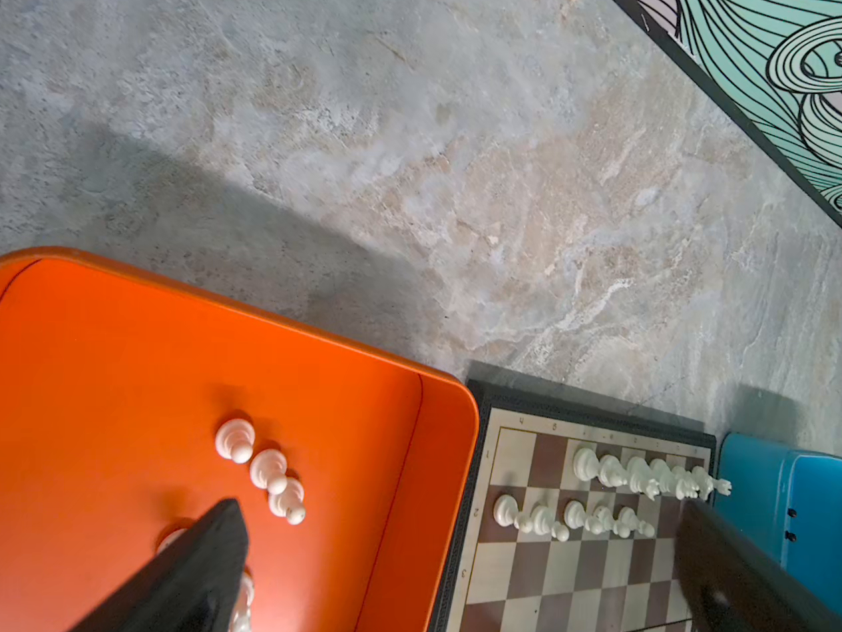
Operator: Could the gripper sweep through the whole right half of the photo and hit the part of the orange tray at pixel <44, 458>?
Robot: no
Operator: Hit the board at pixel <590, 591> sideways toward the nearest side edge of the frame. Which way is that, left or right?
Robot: right
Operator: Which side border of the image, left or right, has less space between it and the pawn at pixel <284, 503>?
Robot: left
